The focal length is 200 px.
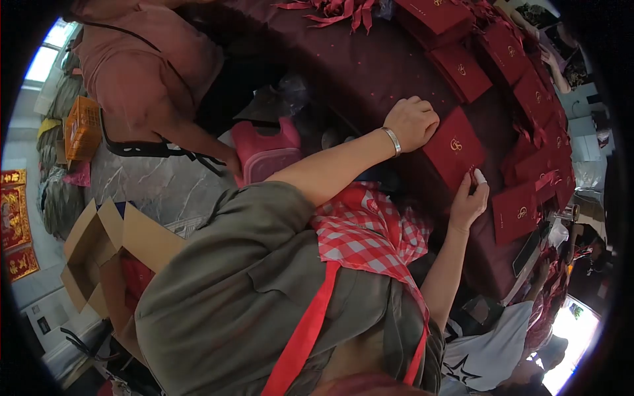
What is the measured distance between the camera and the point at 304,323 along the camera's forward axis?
0.14 metres

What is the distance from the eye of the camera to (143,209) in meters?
1.24

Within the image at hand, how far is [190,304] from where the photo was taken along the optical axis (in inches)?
4.45

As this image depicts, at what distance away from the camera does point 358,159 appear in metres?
0.31

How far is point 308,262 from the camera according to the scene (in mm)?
191

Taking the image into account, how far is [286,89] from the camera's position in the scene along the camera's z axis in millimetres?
613

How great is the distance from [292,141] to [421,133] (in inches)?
18.78

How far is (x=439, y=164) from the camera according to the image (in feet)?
1.05

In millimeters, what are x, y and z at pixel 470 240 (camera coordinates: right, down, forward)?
(382, 94, 366)

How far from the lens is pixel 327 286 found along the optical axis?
6.41 inches

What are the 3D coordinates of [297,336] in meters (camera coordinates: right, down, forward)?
(-0.010, 0.102, 0.129)

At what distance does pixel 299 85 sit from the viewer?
0.56 m

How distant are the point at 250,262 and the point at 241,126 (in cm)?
61.2

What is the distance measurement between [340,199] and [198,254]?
298 mm

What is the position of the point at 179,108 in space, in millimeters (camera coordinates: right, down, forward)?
(-377, -267, 443)
